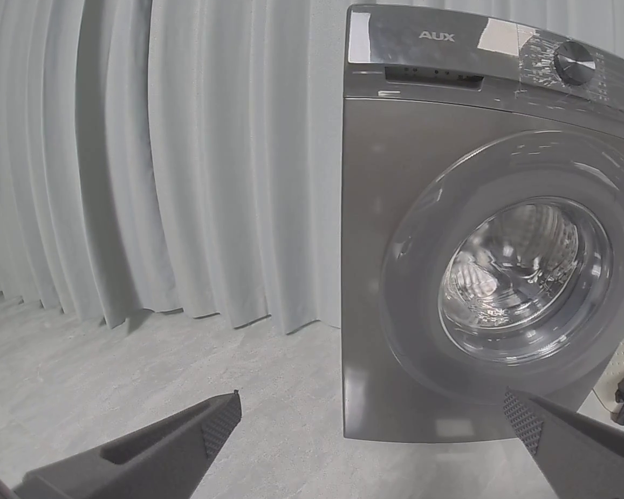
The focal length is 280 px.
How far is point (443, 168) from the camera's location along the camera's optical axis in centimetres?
32.5

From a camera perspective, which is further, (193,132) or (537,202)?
(193,132)

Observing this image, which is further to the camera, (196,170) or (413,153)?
(196,170)

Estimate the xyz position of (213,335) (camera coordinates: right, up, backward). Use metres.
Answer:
(-0.374, -0.316, -1.016)

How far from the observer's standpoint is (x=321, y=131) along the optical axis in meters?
0.78

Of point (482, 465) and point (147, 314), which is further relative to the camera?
point (147, 314)

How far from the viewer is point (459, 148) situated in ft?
1.01

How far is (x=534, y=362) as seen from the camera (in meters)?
0.38

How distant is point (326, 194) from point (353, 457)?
0.71 meters

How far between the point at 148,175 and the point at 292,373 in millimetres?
808

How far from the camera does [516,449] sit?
479mm

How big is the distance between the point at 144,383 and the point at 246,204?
2.191ft

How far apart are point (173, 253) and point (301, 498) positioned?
0.87 metres

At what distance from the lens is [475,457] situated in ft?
1.63

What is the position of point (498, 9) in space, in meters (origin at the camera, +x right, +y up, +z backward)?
(0.500, 0.709, -0.538)

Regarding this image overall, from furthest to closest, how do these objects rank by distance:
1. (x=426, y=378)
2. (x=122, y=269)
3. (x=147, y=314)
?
(x=147, y=314), (x=122, y=269), (x=426, y=378)

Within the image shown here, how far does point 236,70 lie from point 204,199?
1.343 ft

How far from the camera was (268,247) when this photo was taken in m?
0.89

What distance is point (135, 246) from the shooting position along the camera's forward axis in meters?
1.00

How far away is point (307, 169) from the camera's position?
0.83 m

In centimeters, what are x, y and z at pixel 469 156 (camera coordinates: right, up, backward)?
(18.3, 11.3, -28.9)

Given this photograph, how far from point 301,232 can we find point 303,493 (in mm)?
702

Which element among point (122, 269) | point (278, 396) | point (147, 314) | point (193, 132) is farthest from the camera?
point (147, 314)
